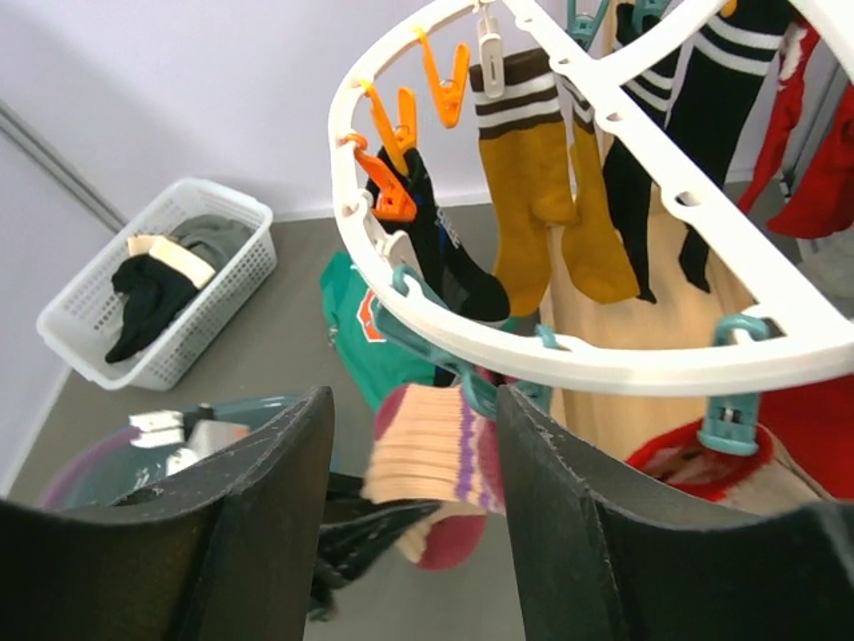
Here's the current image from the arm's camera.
[request] Which edge of the red sock at [769, 156], left or right as the camera sees it, should a person grab to hold it at the end nearest the gripper? Answer in JSON.
[reply] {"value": "left"}
[request] Viewed in portrait after an anticlockwise quarter-turn, does the red sock at [769, 156] lie toward the bottom or top? Answer in JSON.
[reply] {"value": "top"}
